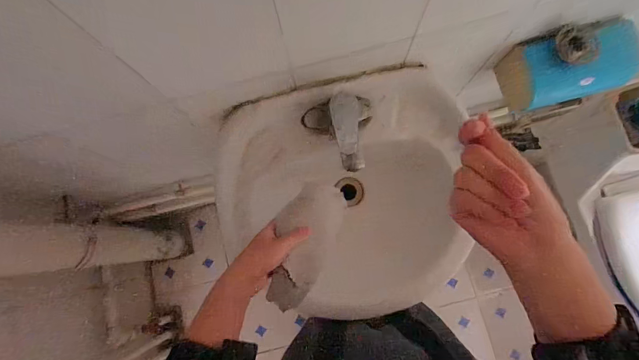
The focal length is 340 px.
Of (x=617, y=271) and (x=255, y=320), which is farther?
(x=617, y=271)

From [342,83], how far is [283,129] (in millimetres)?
135

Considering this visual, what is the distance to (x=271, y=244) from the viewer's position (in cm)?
45.4

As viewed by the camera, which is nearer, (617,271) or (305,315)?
(305,315)

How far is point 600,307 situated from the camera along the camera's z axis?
0.862ft

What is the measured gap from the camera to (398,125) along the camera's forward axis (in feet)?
2.167

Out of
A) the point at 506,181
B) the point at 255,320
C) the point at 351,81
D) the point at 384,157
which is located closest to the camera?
the point at 506,181

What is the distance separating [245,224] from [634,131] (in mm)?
984

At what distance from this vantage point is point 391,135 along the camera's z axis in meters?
0.668

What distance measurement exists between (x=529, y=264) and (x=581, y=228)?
0.931m

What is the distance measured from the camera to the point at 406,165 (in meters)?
0.673

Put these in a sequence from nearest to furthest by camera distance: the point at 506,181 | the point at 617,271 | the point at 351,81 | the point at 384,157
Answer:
the point at 506,181 → the point at 351,81 → the point at 384,157 → the point at 617,271

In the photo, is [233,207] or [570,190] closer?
[233,207]

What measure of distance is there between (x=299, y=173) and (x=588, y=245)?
2.908ft

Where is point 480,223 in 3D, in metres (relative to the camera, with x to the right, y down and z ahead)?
(0.130, 0.035, 0.276)

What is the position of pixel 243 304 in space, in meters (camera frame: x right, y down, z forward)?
(-0.092, 0.152, 0.419)

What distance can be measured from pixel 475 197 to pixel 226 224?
45.8cm

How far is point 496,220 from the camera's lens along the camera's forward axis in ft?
0.867

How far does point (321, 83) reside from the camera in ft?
2.032

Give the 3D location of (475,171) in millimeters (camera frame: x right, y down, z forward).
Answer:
(121, -7, 266)

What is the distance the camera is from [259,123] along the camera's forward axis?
0.627 meters

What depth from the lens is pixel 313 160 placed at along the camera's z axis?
0.650 m

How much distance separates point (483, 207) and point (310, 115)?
1.370 feet
